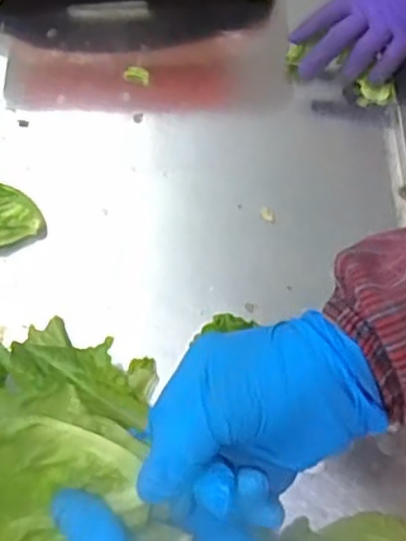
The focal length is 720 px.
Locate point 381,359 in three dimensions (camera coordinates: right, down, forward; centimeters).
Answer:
(8.2, 4.0, 34.6)

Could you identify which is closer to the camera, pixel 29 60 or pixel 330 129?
pixel 330 129

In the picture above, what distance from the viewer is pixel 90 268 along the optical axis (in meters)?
0.581

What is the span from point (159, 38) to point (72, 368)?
0.357m

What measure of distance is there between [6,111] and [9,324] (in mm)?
197

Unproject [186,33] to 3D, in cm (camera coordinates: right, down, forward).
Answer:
(-1.6, -23.6, 69.5)

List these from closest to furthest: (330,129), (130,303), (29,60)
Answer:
(130,303) → (330,129) → (29,60)

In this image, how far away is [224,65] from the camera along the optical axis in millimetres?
737

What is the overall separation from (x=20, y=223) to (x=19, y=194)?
0.083 feet

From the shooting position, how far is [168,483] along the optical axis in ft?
1.142

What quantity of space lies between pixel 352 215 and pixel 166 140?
171 millimetres

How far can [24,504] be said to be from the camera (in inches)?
13.49

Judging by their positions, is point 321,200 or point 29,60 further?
point 29,60

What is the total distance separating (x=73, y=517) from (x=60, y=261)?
26.7 centimetres

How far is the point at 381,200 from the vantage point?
23.35 inches

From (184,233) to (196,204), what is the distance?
0.028 meters

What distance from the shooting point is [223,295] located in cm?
57.1

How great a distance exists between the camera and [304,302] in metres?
0.561

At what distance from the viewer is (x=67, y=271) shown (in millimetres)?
581

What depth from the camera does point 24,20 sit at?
2.253ft

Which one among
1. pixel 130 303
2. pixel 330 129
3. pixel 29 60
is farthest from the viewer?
pixel 29 60

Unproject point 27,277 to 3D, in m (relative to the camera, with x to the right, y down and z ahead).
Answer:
(-0.140, 0.004, 0.583)
